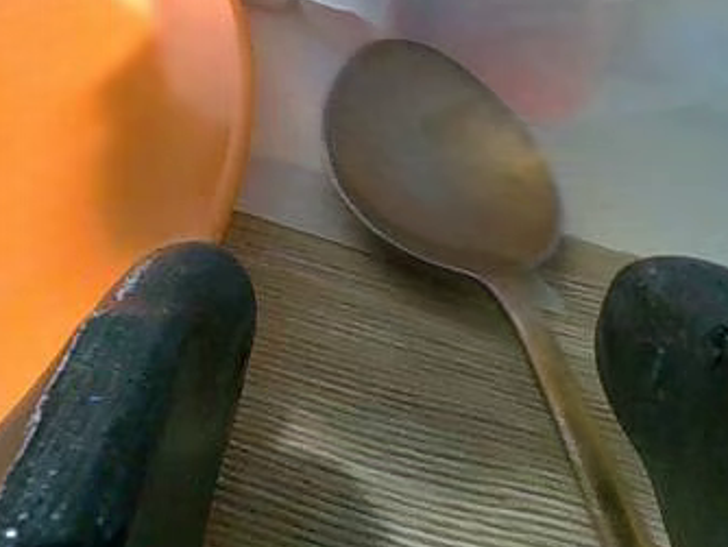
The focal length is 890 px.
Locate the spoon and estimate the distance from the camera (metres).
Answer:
(469, 192), 0.150 metres

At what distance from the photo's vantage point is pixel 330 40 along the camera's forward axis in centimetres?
17.2

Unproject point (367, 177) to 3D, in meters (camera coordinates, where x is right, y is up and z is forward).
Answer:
(0.000, 0.016, 0.144)

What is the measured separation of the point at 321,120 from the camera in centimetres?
15.3

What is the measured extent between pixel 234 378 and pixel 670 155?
115 millimetres

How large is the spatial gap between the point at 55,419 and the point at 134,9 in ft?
0.423

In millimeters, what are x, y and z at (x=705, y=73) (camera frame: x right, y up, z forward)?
(70, 41, 179)

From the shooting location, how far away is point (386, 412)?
116 millimetres

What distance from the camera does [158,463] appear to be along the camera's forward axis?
67 mm

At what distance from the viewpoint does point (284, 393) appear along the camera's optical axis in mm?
116

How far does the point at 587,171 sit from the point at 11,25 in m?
0.117

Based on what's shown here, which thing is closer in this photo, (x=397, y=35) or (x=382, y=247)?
(x=382, y=247)

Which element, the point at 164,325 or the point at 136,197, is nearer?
the point at 164,325

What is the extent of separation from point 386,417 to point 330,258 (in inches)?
1.19

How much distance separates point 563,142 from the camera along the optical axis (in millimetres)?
173

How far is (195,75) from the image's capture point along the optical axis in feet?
0.521

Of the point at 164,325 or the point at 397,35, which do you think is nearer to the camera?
the point at 164,325

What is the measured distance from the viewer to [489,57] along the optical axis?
16.3 centimetres
